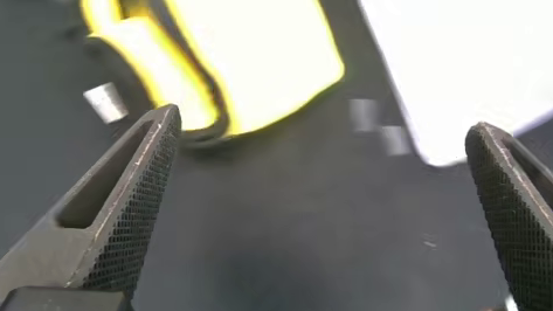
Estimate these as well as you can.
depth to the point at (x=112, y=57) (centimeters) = 25.8
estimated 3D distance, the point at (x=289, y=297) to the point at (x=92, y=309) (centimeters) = 23.8
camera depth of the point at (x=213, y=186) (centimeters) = 27.2
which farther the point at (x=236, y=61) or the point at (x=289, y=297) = point at (x=289, y=297)
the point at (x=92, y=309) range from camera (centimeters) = 6.0
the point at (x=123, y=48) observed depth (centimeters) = 24.7
